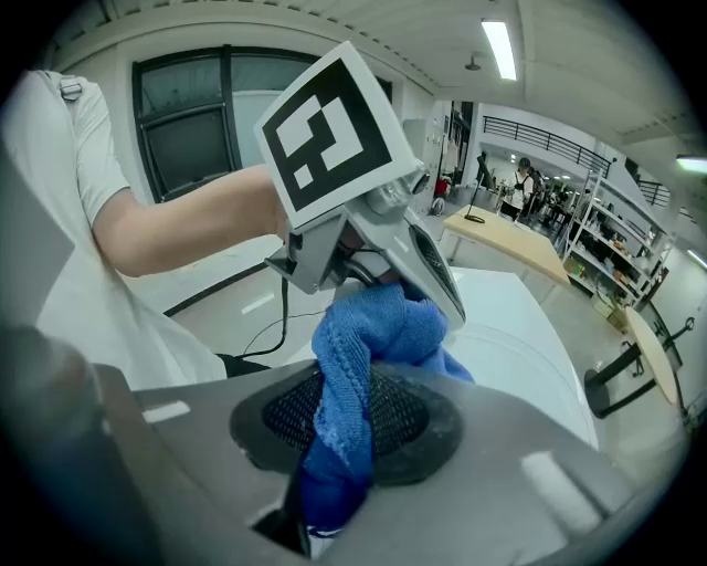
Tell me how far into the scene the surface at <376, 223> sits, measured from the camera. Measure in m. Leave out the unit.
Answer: 0.10
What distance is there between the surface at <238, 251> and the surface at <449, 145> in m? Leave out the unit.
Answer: 4.52
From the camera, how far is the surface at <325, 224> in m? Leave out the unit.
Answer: 0.10
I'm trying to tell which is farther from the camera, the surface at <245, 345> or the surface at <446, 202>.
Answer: surface at <446, 202>
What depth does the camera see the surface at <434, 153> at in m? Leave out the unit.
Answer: 2.31
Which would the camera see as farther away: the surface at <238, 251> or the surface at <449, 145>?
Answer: surface at <449, 145>
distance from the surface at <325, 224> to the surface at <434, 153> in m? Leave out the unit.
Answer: 3.38
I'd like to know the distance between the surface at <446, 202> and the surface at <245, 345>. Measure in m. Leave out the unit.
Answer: 4.75
